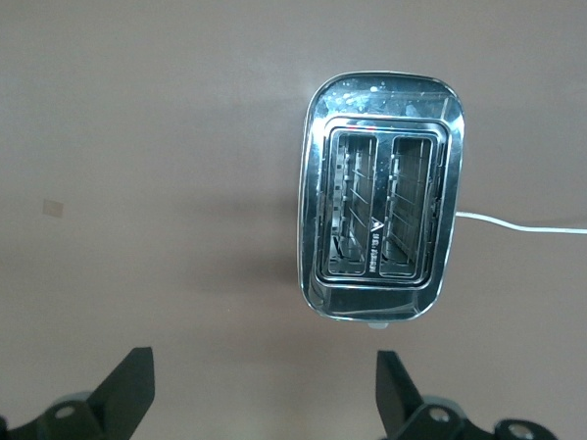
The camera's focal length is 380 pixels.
[request] I want to know how far the point at (x=87, y=367) is from the camera. (Unit: inches)
[reply] About 24.2in.
[request] How much further away from here is the point at (x=532, y=403) than the point at (x=307, y=299) (inches)?
[reply] About 9.0in.
[request] What's the camera depth reading for the point at (x=529, y=147) (inches)?
[reply] About 21.1in.
[request] Does the camera see the point at (x=520, y=376) at a greater distance than the point at (x=512, y=109)?
[reply] Yep.
[request] What's the depth to the point at (x=217, y=161) (inches)?
[reply] About 21.4in.
[request] Distance, the point at (x=87, y=367) to the point at (x=217, y=161) (inches)?
[reply] About 15.9in.
[request] I'm wondering how far the point at (x=532, y=403) is from the point at (x=529, y=147). (Unit: inches)
[reply] About 16.6in.
[request] how far the point at (x=520, y=376) from the point at (x=307, y=299)
(Unit: inches)
[reply] About 17.9in.
